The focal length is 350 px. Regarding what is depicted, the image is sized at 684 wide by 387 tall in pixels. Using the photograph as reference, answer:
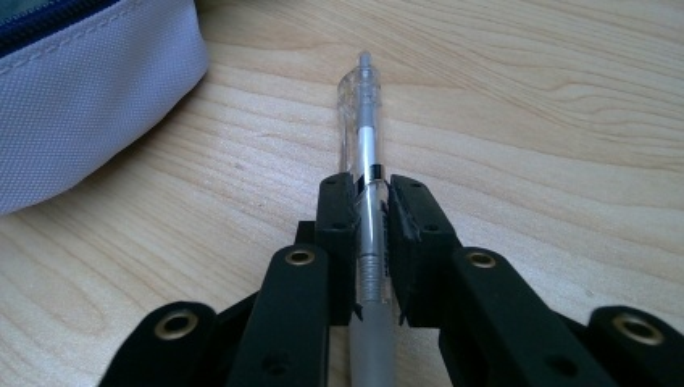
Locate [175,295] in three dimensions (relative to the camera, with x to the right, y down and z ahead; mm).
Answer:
(-48, 30, 101)

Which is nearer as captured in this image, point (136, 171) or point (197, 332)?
point (197, 332)

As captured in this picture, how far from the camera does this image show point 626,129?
0.438 ft

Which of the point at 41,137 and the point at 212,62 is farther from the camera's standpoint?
the point at 212,62

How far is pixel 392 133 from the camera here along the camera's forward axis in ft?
0.420

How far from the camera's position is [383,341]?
0.080 metres

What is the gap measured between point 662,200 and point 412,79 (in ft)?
0.320

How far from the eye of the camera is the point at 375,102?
11.8 cm

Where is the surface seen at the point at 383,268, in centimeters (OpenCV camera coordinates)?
(1.0, 1.9, 8.8)

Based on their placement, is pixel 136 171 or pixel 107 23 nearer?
pixel 107 23

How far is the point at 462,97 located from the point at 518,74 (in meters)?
0.029

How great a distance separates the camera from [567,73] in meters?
0.146

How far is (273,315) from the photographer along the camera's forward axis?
0.055 meters

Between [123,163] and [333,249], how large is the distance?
0.291ft

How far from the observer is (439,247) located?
0.073 m

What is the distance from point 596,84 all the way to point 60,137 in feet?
0.619

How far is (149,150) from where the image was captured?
122mm
